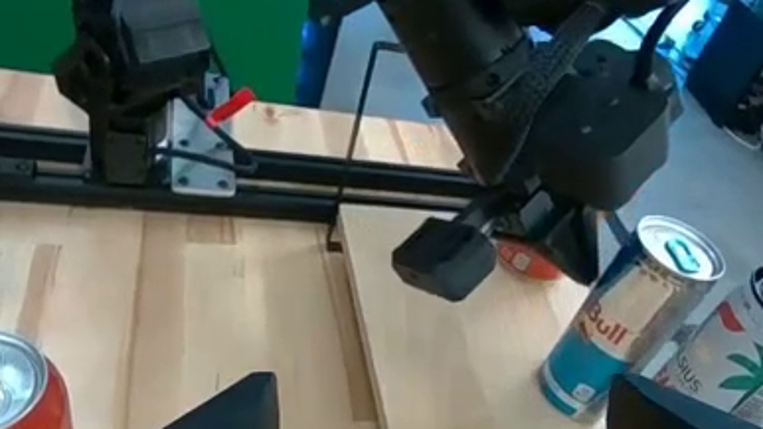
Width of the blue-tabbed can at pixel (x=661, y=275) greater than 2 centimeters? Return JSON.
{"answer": true}
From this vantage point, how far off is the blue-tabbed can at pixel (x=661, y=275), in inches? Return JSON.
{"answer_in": 13.9}
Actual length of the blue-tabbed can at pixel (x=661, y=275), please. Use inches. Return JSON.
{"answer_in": 5.5}
